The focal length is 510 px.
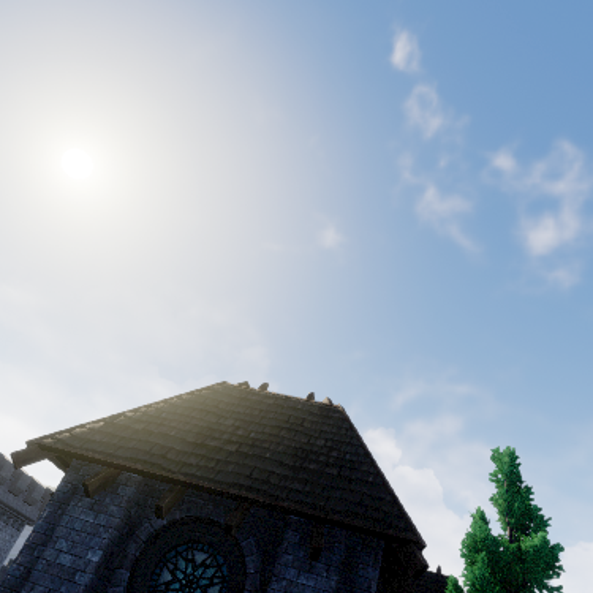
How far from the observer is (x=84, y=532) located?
8.15 metres

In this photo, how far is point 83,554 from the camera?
790 centimetres

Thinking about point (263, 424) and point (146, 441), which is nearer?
point (146, 441)

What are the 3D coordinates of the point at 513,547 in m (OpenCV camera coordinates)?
(4.48, 5.28, 9.75)

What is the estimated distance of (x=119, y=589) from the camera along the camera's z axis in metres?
7.72

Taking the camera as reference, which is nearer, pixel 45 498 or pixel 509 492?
pixel 509 492

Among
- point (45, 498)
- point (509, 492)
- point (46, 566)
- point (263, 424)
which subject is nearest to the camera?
point (46, 566)

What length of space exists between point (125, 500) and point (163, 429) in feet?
5.44

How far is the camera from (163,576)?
8.08 metres

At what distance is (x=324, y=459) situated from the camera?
30.3ft

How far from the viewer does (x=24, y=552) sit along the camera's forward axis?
26.9ft

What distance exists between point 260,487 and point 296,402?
3.31m

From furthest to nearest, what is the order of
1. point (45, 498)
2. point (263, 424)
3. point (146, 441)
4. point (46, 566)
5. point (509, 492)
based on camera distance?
point (45, 498), point (509, 492), point (263, 424), point (146, 441), point (46, 566)

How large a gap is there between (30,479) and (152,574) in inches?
1687

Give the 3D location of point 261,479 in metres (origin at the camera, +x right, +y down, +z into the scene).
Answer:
(-0.60, 3.31, 8.52)

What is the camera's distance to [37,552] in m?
8.18

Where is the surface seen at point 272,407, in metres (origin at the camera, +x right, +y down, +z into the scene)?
(-0.52, 2.61, 11.11)

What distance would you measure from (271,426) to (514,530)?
6.30m

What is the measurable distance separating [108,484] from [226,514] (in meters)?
2.16

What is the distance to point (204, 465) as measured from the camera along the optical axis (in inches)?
347

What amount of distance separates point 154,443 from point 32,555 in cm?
268

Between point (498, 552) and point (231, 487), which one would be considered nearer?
point (231, 487)

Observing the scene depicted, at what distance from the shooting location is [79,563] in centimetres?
780
